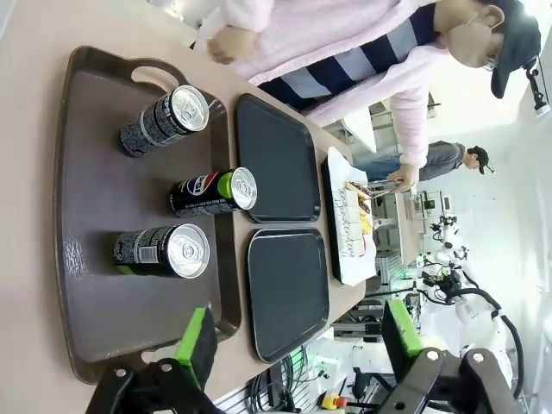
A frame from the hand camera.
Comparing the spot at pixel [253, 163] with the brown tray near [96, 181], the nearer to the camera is the brown tray near [96, 181].
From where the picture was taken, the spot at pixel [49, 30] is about 24.3 centimeters away.
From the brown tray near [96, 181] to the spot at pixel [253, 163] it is 32.8 centimeters.
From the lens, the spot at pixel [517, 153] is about 320.9 centimeters away.
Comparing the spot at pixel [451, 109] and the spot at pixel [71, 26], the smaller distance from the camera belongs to the spot at pixel [71, 26].
